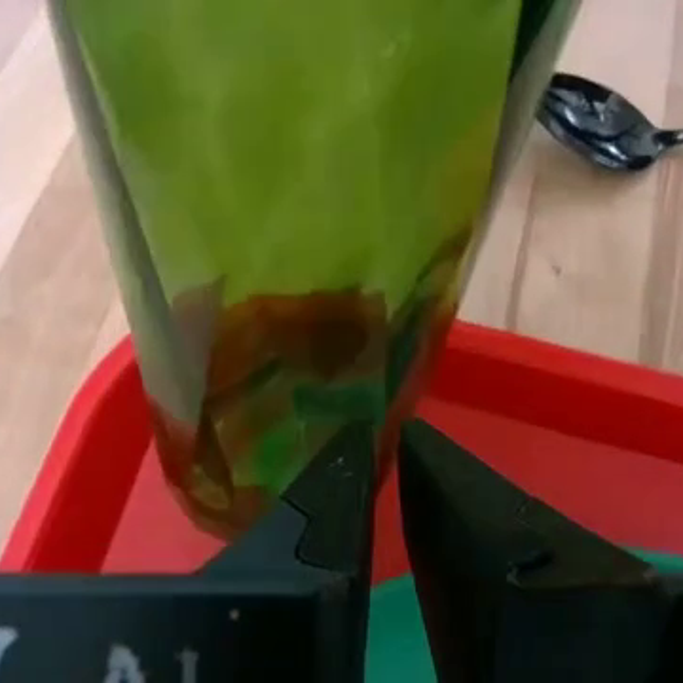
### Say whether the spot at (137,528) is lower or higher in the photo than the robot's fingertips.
Lower

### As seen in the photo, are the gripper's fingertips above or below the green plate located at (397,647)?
Above

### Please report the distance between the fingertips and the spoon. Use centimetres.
17.5 centimeters

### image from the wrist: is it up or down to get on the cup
Up

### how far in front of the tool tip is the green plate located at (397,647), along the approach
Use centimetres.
2.4 centimeters

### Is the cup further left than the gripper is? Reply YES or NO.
YES

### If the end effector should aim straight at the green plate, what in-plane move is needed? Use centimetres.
Right by 0.7 centimeters, then down by 6.9 centimeters

